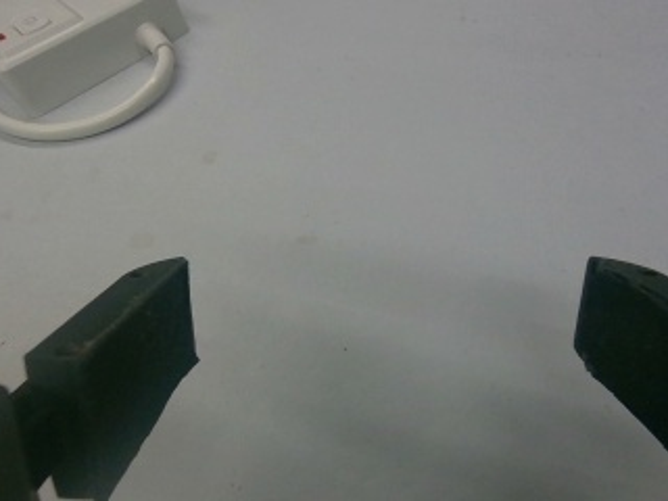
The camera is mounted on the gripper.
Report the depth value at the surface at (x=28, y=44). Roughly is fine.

About 19 cm from the camera.

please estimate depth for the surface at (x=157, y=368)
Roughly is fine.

Maybe 8 cm.

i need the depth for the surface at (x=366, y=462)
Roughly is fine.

Maybe 11 cm.

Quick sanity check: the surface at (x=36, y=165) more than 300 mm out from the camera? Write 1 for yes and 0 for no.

0

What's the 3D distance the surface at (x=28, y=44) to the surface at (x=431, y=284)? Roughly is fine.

roughly 20 cm

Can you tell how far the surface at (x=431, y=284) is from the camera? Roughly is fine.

I'd estimate 14 cm.

